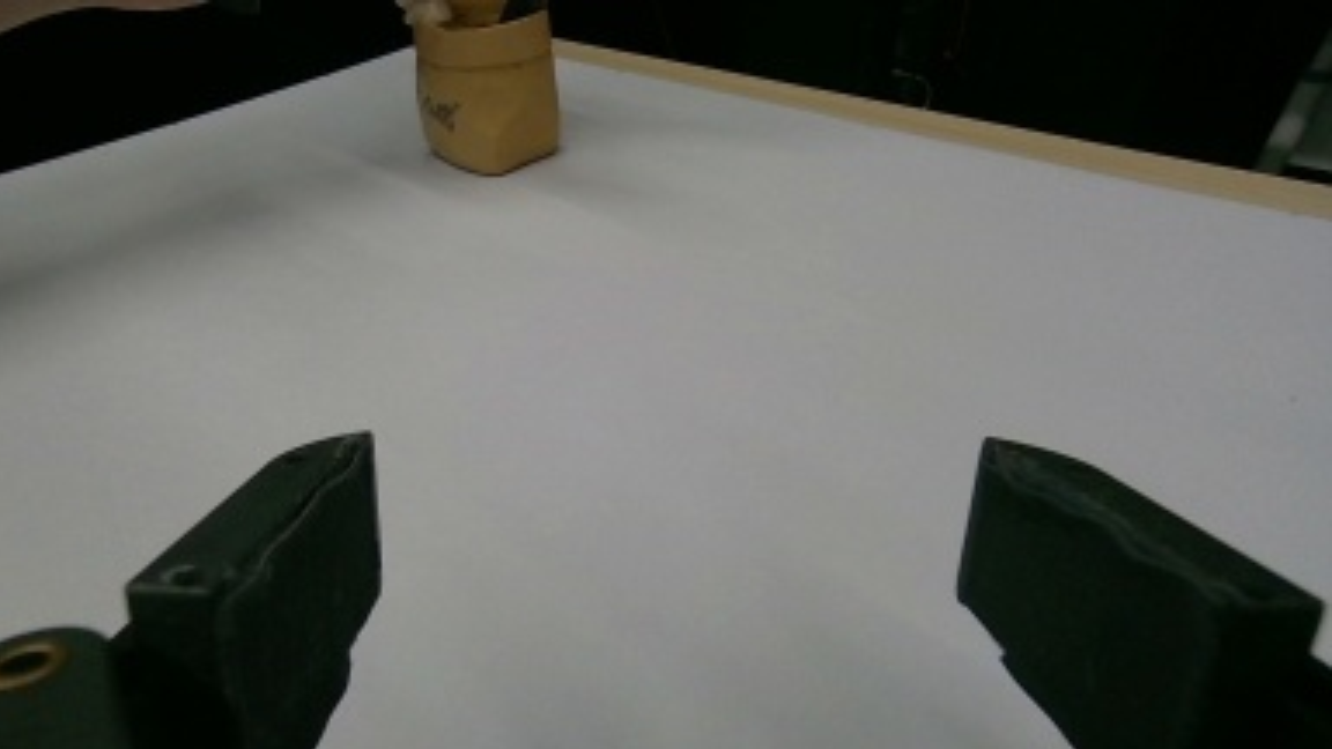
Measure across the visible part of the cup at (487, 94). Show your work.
Actual span ~ 7.3 cm
Edges: (421, 100), (553, 89)
Apparent span = sqrt((553 - 421)**2 + (100 - 89)**2) = 132 px
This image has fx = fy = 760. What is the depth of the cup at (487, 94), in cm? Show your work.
Distance from the camera = focal length * actual span / apparent span = 760 * 7.3 / 132 = 42.0 cm
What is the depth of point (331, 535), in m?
0.079
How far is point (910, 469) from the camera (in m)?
0.227
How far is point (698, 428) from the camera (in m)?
0.251
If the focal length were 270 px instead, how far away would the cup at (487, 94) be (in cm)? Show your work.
Distance from the camera = focal length * actual span / apparent span = 270 * 7.3 / 132 = 14.9 cm
